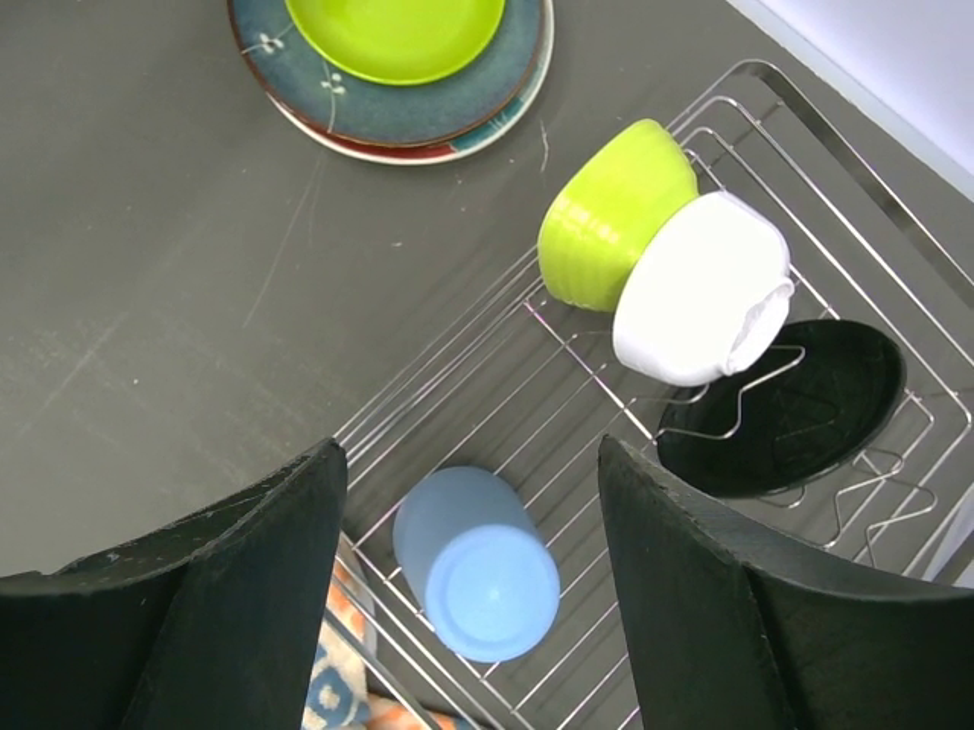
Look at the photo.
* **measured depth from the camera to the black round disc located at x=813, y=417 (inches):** 13.9
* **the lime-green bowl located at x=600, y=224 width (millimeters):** 50
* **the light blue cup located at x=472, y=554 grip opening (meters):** 0.061
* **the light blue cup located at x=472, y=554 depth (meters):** 0.260
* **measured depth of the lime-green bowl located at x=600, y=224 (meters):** 0.299
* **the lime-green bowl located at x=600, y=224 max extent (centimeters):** 10.4
